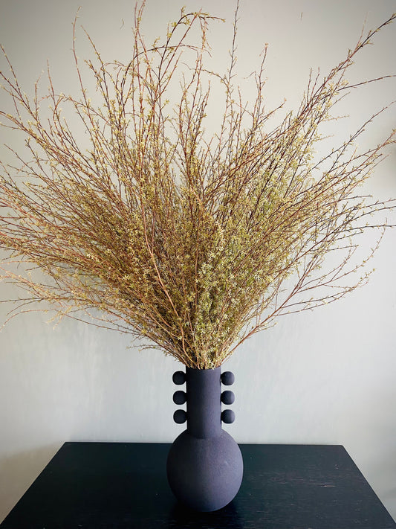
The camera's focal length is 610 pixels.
Prompt: In this image, is the vase at (203, 442) narrower than 0.3 m? True or false?
Response: True.

Prompt: Estimate the round vase base's real width, not how big it looks in the image.
Response: 0.17 m.

Prompt: How long is it, the vase at (203, 442)?
Response: 0.31 m.

Prompt: Judging by the image, how wide do you think the vase neck is?
Response: 0.07 m.

Prompt: Estimate depth: the vase at (203, 442).
Response: 1.36 m.

Prompt: What's the end-to-end length of the vase neck?
Response: 0.15 m.

Prompt: What's the distance from my viewpoint to the vase neck?
Response: 1.36 m.

